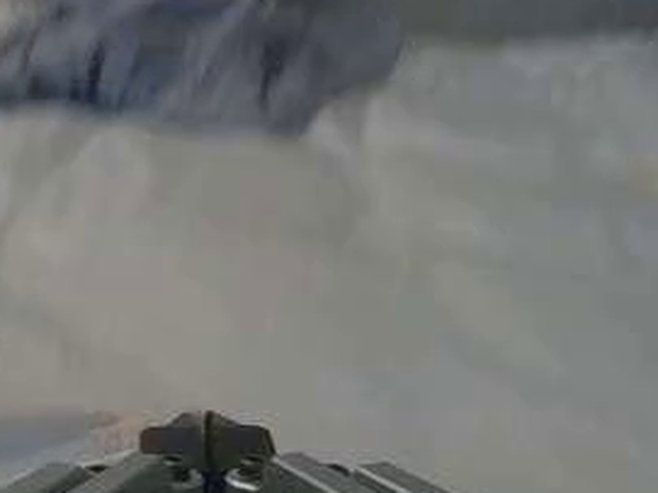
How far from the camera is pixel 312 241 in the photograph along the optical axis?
0.753 metres

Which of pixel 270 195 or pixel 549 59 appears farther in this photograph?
pixel 549 59

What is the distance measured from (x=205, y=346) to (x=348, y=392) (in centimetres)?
9.5

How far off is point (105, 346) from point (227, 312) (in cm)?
8.8

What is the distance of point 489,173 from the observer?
0.942 metres

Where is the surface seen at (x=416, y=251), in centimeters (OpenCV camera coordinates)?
(6.4, 0.3, 75.5)

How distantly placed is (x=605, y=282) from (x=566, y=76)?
78.7cm

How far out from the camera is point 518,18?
352.6 cm

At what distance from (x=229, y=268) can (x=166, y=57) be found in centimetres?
44.1

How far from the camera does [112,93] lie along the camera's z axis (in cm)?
102.9

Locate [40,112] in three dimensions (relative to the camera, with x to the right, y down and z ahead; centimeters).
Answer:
(-31.1, -14.5, 99.4)

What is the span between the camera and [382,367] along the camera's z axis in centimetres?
59.4

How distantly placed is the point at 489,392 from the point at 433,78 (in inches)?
34.09

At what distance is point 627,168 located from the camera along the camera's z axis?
0.995 metres

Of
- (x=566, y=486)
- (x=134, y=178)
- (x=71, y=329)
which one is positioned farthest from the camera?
(x=134, y=178)

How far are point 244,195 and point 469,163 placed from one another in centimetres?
26.2

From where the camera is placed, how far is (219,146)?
956mm

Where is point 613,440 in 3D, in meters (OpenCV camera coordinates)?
(0.150, 0.105, 0.552)

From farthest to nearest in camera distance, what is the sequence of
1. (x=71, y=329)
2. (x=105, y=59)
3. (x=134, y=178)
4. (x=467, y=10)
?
1. (x=467, y=10)
2. (x=105, y=59)
3. (x=134, y=178)
4. (x=71, y=329)

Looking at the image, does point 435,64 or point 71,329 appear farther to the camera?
point 435,64

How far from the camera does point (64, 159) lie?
0.861 meters

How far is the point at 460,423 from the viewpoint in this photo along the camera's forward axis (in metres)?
0.550

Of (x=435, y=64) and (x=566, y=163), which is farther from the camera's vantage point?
(x=435, y=64)
